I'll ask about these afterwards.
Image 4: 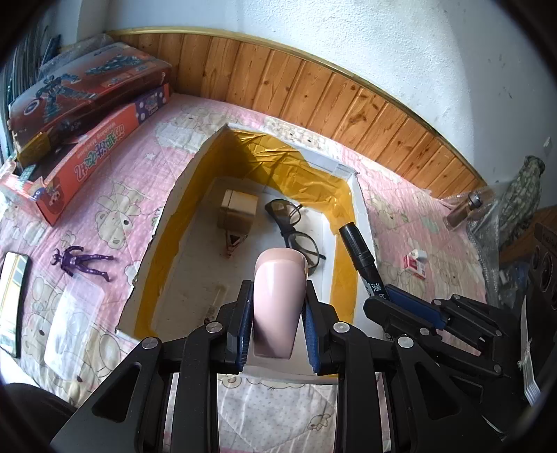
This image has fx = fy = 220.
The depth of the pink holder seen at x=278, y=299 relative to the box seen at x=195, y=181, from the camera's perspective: closer.
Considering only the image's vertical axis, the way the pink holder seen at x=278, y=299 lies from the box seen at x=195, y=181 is down.
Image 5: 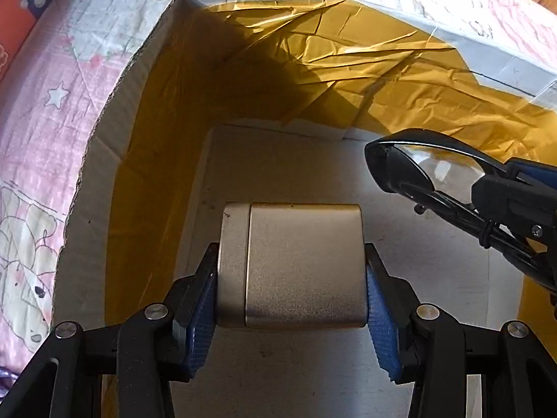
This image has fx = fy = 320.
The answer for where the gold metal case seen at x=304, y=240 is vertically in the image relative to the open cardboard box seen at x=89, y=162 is down.
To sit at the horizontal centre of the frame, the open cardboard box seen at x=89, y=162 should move right.
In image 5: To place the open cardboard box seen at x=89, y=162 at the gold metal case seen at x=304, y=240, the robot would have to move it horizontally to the right in the image.
